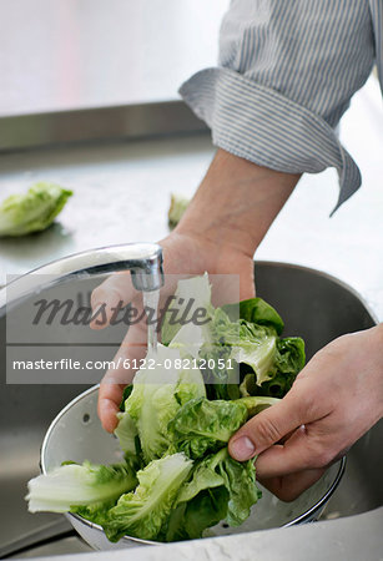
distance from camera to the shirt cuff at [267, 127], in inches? 38.1 in
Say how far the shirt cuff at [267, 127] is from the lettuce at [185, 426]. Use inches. 12.4 in
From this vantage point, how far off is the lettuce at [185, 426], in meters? 0.756 m
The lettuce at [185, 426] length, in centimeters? 18.9 cm
